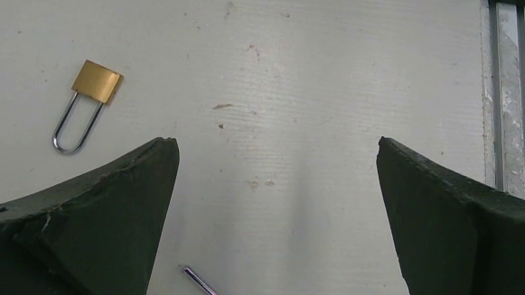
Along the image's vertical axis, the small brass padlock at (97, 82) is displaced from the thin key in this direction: up.
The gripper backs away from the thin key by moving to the right.
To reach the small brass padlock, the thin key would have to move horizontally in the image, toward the left.
